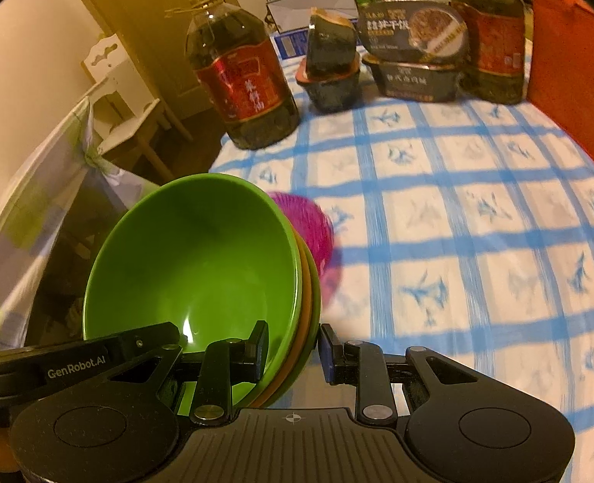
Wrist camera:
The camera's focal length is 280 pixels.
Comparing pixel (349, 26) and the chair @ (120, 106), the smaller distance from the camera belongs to pixel (349, 26).
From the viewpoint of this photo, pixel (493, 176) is 351 millimetres away.
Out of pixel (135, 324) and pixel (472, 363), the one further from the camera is pixel (472, 363).
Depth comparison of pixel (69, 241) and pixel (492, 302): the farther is pixel (69, 241).
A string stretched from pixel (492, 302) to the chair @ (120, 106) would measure 1779 millimetres.
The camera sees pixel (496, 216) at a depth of 317 millimetres.
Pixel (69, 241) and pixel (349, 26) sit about 1446 millimetres from each other.
